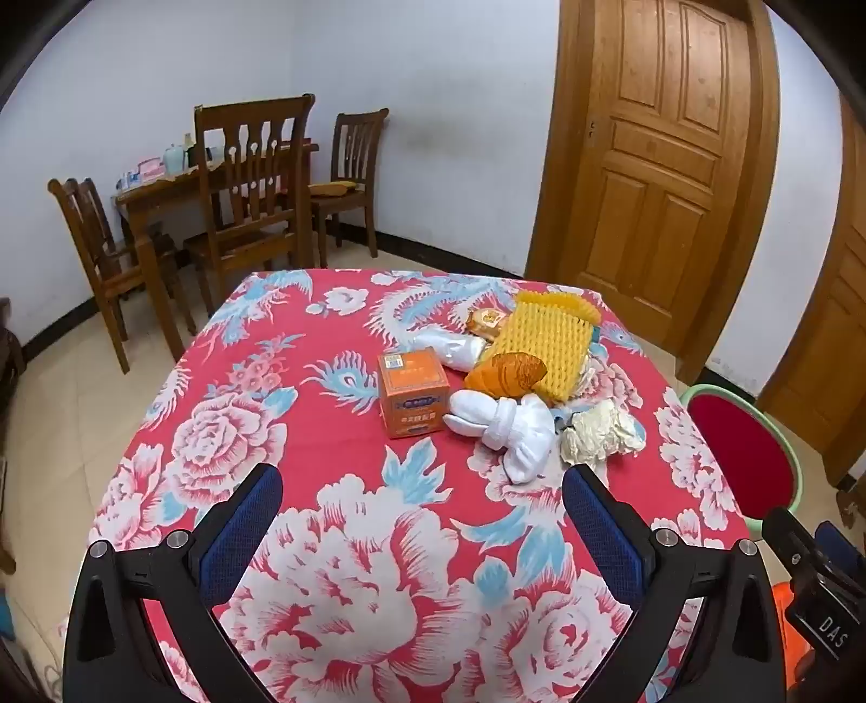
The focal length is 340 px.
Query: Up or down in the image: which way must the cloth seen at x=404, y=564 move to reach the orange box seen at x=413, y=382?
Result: up
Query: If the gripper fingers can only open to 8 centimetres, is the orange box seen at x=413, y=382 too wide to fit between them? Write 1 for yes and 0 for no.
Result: 0
